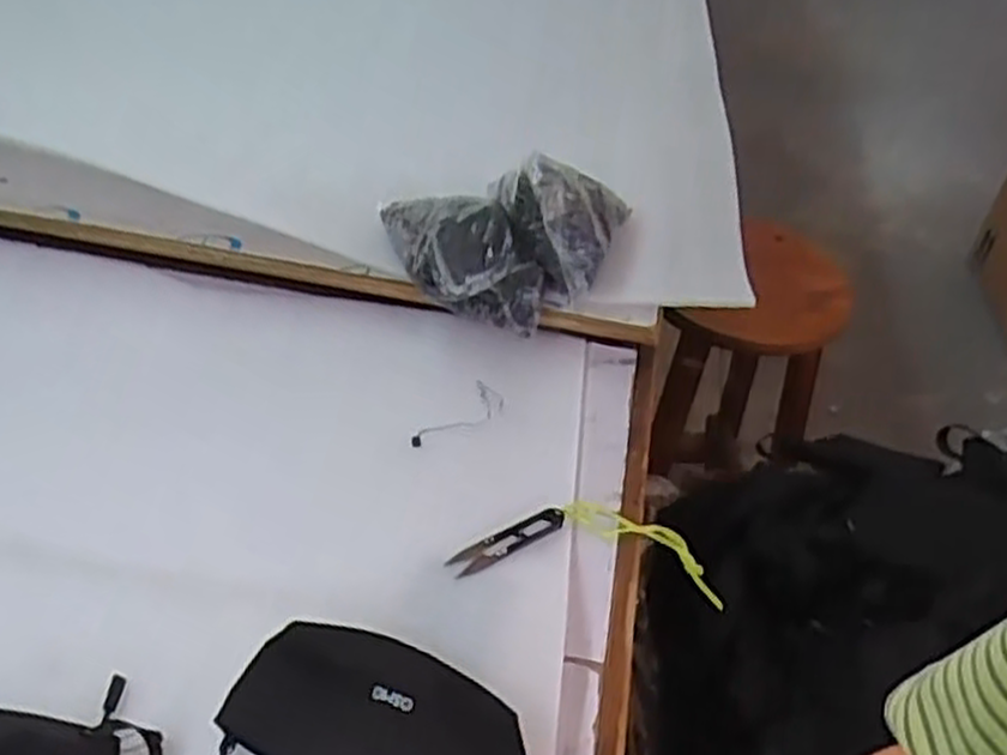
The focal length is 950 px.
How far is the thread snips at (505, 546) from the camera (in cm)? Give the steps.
Endpoints: (447, 566), (559, 507)
Actual size ≈ 9.3 cm
Size in the image = √((559 − 447)² + (566 − 507)²) = 127 px
Depth = focal length × actual size / size in the image = 950 × 9.3 / 127 = 69.6 cm
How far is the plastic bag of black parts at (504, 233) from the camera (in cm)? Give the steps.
Endpoints: (414, 282), (631, 210)
Actual size ≈ 20.4 cm
Size in the image = √((631 − 414)² + (282 − 210)²) = 229 px
Depth = focal length × actual size / size in the image = 950 × 20.4 / 229 = 84.6 cm
